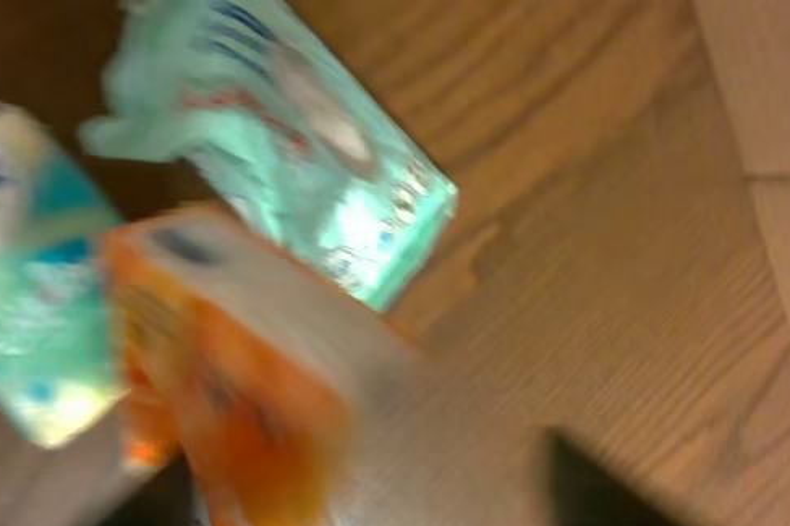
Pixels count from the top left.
What is the two-direction offset between the gripper axis and the teal packet near (232, 96)?
A. left 0.03 m, down 0.06 m
B. right 0.03 m, up 0.06 m
C. left 0.03 m, up 0.06 m
D. right 0.03 m, down 0.06 m
C
How far does the hand need to go straight ahead to be even with the teal packet near (232, 96)?
A. 0.05 m
B. 0.08 m
C. 0.12 m
D. 0.03 m
B
